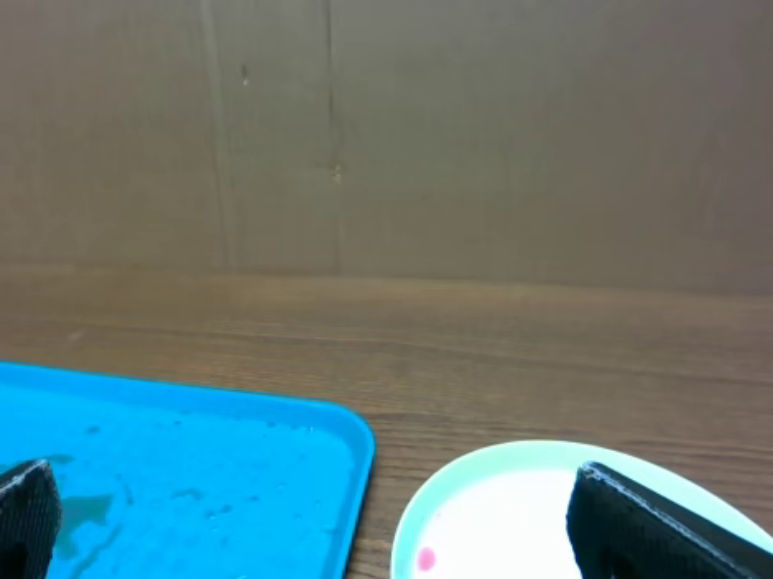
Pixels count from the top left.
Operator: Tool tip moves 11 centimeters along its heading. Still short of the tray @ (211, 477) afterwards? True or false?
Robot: true
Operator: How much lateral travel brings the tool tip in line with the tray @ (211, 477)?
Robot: It's 6.8 centimeters left.
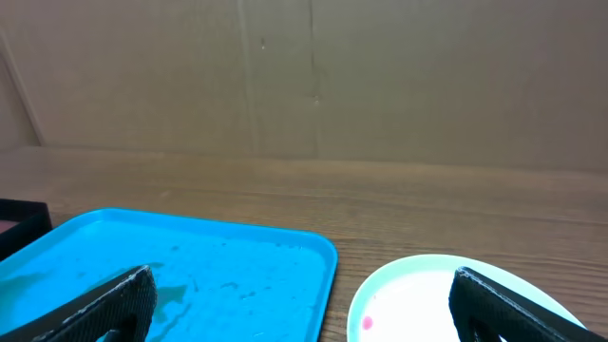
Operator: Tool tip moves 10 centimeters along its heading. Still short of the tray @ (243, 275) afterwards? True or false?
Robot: true
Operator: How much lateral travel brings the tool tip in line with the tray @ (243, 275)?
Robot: It's 6.9 centimeters left.
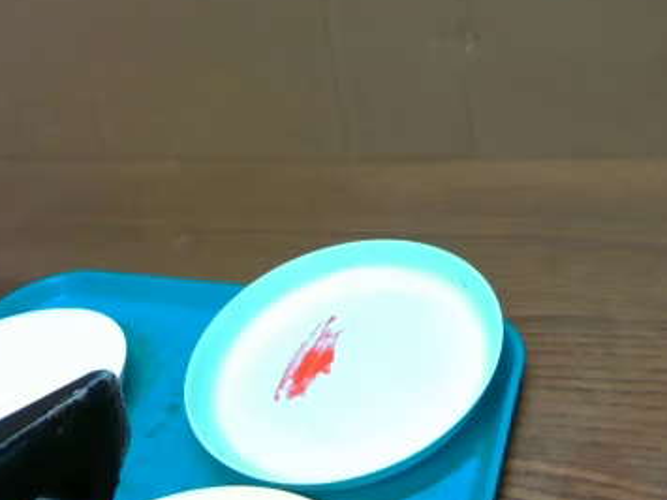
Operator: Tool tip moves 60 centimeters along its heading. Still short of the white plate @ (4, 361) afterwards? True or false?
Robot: false
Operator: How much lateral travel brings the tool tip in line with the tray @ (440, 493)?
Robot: It's 1.1 centimeters right.
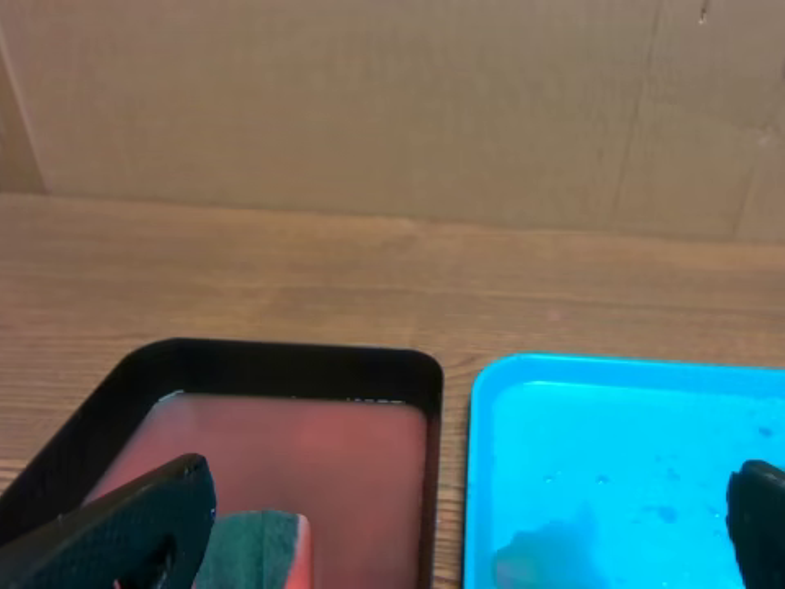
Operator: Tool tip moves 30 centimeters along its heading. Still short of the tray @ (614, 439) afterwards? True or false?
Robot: false
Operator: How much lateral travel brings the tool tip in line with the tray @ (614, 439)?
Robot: It's 8.9 centimeters right.
